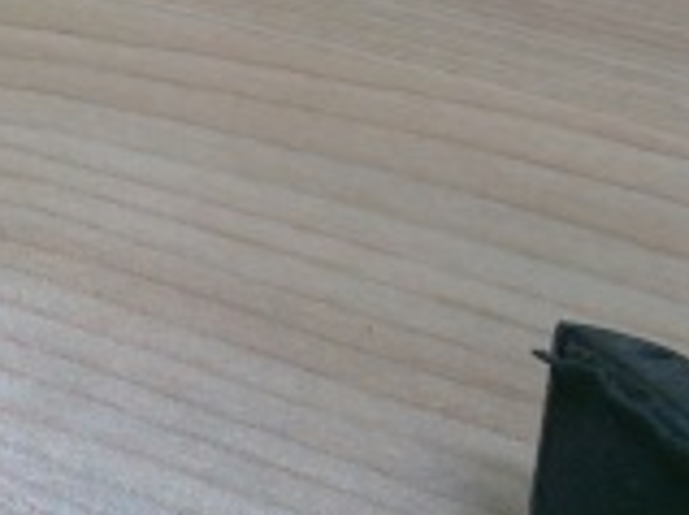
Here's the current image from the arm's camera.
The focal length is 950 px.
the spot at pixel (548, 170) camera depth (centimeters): 14.6
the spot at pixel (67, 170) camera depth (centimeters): 14.2
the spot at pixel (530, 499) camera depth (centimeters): 11.3
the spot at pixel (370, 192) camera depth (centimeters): 14.2
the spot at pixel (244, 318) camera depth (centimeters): 12.8
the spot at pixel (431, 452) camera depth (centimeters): 11.8
